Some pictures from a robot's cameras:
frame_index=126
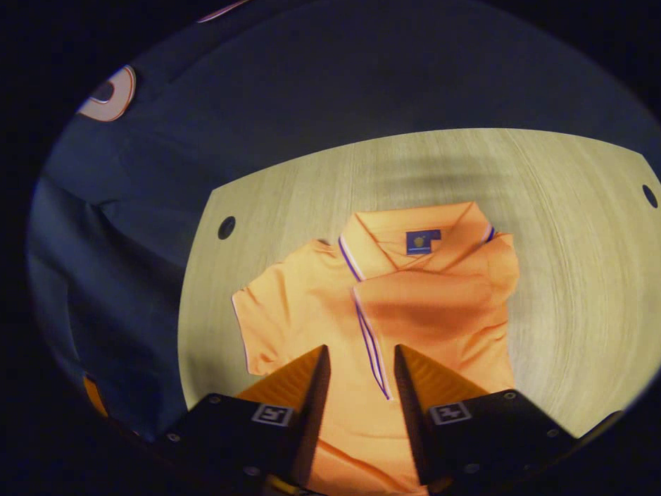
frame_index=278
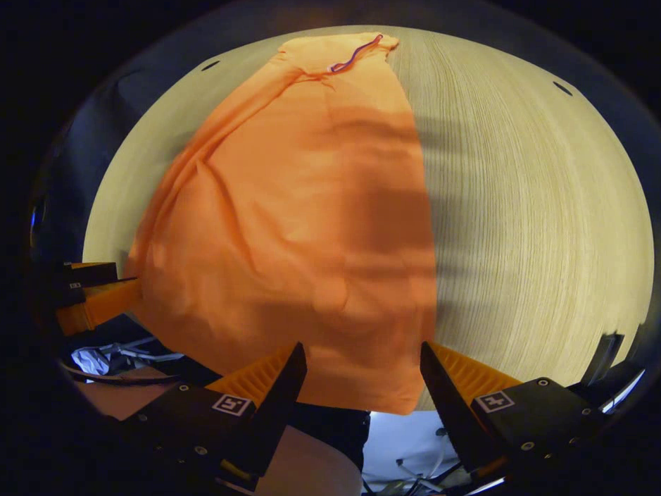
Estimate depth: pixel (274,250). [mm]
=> 175 millimeters
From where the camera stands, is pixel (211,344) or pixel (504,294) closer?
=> pixel (504,294)
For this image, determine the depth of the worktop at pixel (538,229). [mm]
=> 132 millimeters
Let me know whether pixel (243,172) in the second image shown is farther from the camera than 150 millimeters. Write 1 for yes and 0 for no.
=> 1
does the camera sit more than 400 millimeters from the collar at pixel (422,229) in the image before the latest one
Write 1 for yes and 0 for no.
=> 0
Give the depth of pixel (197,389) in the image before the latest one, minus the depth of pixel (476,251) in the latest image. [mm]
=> 183 millimeters
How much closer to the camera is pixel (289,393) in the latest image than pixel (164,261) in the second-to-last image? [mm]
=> 452 millimeters
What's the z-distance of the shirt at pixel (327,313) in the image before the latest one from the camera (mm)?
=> 258 millimeters
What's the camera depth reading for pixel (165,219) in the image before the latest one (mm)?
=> 543 millimeters
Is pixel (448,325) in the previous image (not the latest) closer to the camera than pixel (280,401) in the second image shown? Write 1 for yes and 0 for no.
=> 0
